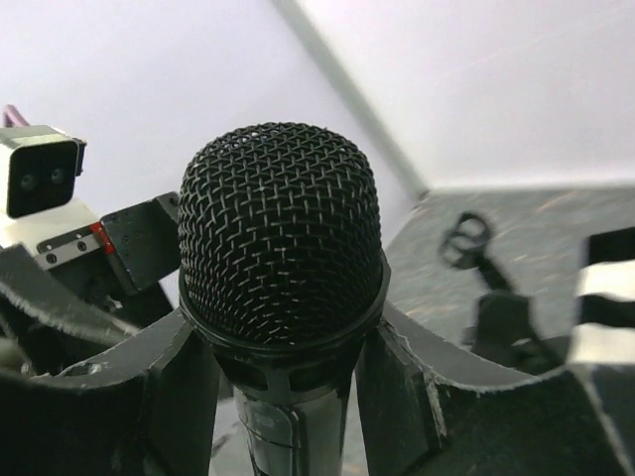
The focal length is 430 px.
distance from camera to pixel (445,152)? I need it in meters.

Roughly 0.881 m.

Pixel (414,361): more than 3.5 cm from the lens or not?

yes

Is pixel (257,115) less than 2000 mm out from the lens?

yes

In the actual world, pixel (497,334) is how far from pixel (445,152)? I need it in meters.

That's roughly 0.652 m.

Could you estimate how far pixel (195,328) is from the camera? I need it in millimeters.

94 mm from the camera.

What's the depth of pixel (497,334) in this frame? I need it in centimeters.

That's 29.0 cm.

